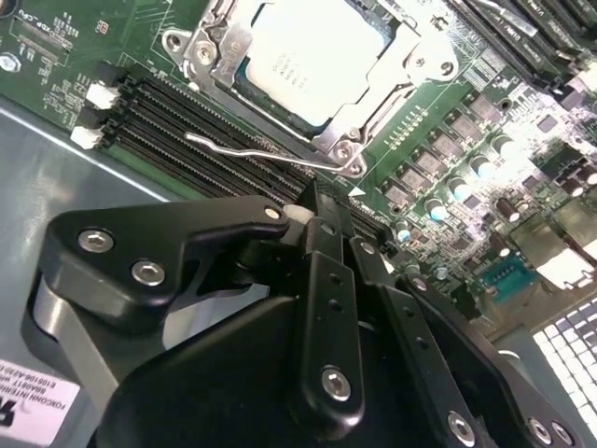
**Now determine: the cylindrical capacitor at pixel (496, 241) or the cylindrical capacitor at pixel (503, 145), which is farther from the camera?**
The cylindrical capacitor at pixel (496, 241).

